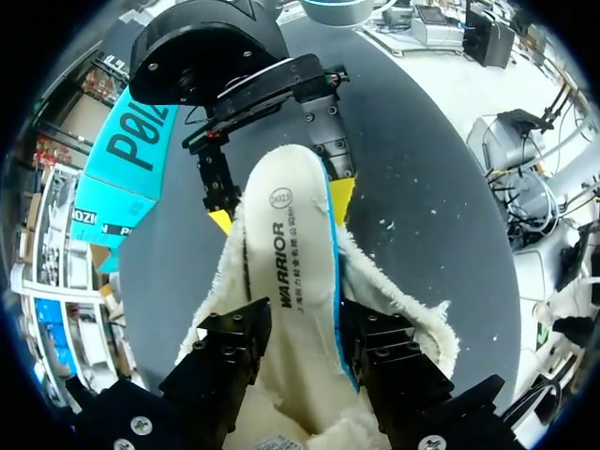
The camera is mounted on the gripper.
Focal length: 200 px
Question: the insole seen at (285,234) further from lens than point (406,188)
[1] Yes
[2] No
Answer: 2

Question: I need the actual distance from the insole seen at (285,234) to point (333,91), not the on-screen one.
[1] 1.1 in
[2] 3.4 in
[3] 2.0 in
Answer: 2

Question: How far away from the viewer does point (399,173) sit?
[1] 5.7 in
[2] 11.9 in
Answer: 1

